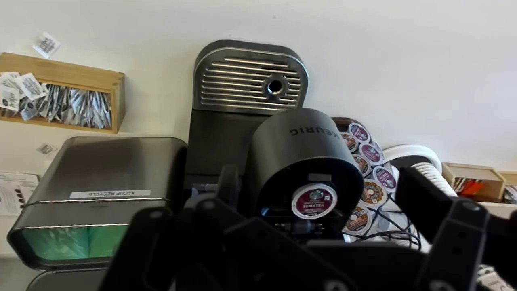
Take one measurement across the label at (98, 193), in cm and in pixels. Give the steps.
True size ~ 12.2 cm
Opposite edges: (70, 195), (150, 192)
Size in the image = sqrt((150 - 70)**2 + (195 - 192)**2) = 80 px
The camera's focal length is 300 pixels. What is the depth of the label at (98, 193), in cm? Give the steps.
Distance = focal length * true size / size in the image = 300 * 12.2 / 80 = 45.8 cm
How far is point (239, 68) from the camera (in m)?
0.49
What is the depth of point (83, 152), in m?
0.55
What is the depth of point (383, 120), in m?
0.66
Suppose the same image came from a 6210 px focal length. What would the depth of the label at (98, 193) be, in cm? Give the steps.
Distance = focal length * true size / size in the image = 6210 * 12.2 / 80 = 947.0 cm
